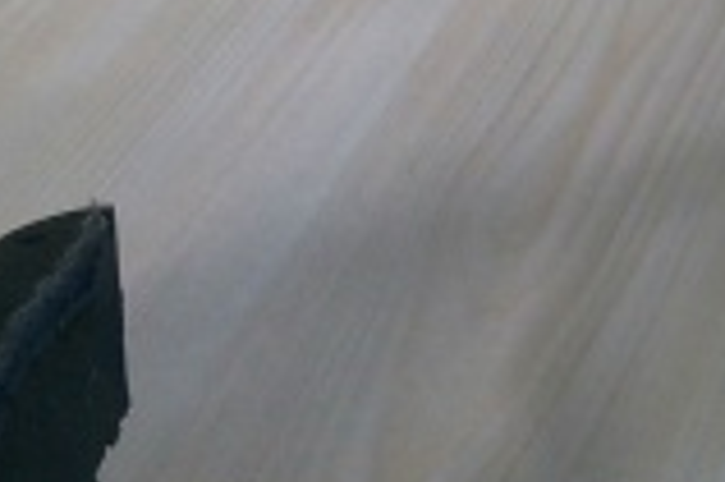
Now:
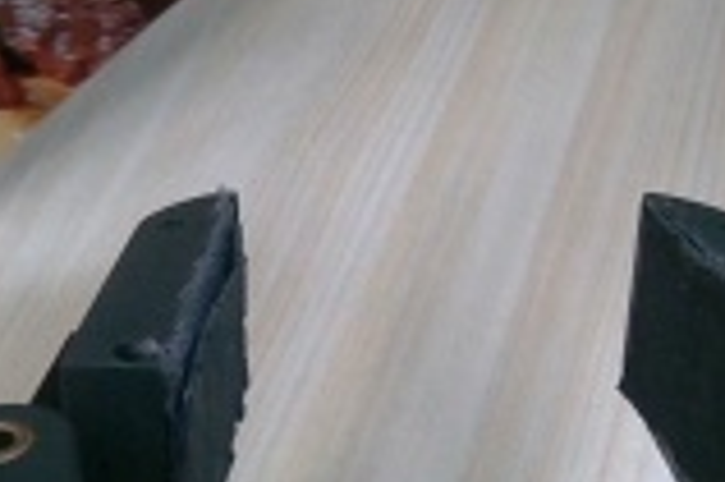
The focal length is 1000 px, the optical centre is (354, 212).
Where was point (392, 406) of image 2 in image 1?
[369, 16]
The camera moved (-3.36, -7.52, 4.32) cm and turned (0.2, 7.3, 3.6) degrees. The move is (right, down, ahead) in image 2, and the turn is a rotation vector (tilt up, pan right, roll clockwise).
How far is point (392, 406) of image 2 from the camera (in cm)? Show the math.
In image 1: (369, 16)
Lens distortion: small
Without the rotation = (369, 16) rotated by (-0.2, -7.3, -3.6) degrees = (229, 22)
Parallax in y = 22 - 406 = -384 px
Pixels from centre = 22 - 212 = -190 px
Depth = (focal length * move down - pixels from centre * move ahead) / parallax = (1000 * (-7.52) - (-190) * 4.32) / (-384) = (-7520 - (-820.8)) / (-384) = -6699.2 / (-384) = 17.4 cm
